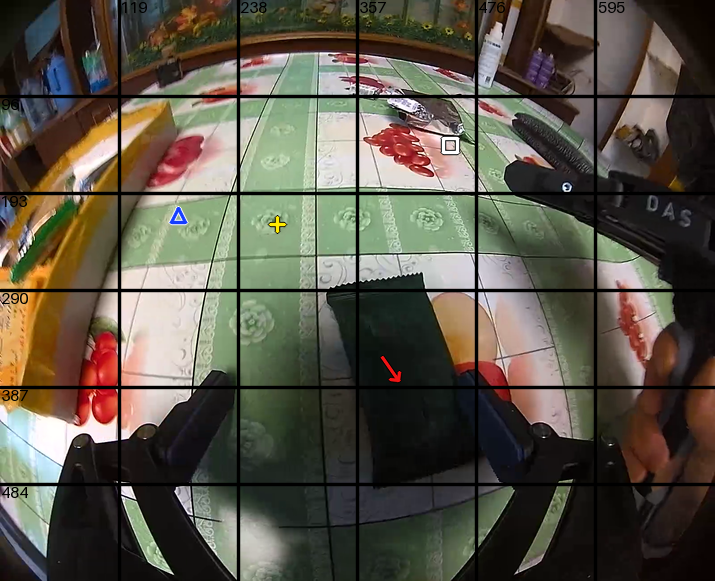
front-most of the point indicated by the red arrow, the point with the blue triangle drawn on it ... point indicated by the red arrow
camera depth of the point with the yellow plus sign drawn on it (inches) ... 6
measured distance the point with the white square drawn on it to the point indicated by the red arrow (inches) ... 9
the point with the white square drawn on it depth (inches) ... 9
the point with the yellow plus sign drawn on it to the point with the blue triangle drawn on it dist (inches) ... 3
